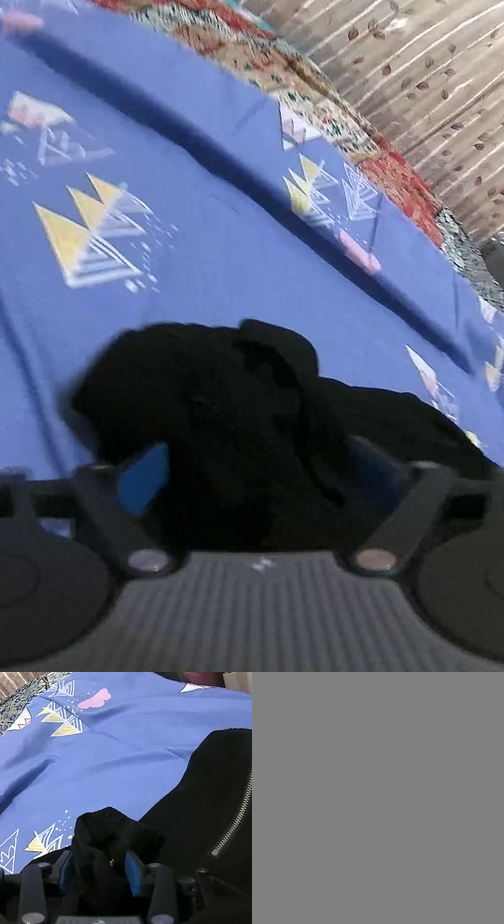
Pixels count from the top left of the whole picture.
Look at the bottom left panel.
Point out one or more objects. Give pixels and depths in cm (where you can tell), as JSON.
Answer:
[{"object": "bedsheet", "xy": [117, 739], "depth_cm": 43.1}, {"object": "metal zipper", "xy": [246, 799]}]

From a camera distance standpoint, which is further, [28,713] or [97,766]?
[28,713]

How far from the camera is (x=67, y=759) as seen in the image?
465 mm

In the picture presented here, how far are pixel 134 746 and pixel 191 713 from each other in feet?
0.427

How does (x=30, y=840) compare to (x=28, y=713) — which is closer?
(x=30, y=840)

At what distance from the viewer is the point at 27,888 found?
63mm

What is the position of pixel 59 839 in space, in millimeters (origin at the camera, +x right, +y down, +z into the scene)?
(-105, 67, 320)

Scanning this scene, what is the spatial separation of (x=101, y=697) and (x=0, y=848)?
444 millimetres

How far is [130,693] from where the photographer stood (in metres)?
0.504

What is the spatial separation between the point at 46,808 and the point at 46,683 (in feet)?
1.676

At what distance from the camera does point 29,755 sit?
0.487m

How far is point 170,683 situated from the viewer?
446 millimetres

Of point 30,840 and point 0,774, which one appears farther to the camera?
point 0,774

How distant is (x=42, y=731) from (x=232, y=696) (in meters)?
0.462

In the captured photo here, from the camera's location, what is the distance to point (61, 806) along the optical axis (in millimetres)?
370

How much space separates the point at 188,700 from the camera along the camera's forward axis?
0.383 metres

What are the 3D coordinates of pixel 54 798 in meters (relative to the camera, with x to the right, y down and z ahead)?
(-0.138, 0.001, 0.394)

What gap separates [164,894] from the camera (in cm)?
6.7
